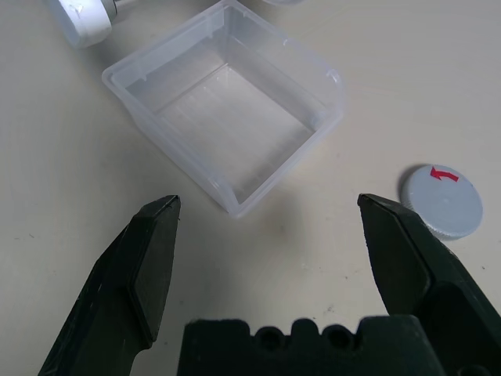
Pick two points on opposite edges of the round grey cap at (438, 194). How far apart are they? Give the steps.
Real size ≈ 5.0 cm
Opposite edges: (414, 171), (474, 230)
Apparent size = sqrt((474 - 414)^2 + (230 - 171)^2) = 84 px
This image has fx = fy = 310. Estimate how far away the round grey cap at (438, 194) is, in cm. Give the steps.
Distance = focal length * real size / apparent size = 310 * 5.0 / 84 = 18.5 cm
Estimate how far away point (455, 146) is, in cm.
22.1
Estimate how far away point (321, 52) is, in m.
0.251
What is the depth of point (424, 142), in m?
0.220
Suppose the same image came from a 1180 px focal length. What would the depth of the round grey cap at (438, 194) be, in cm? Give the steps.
Distance = focal length * real size / apparent size = 1180 * 5.0 / 84 = 70.2 cm
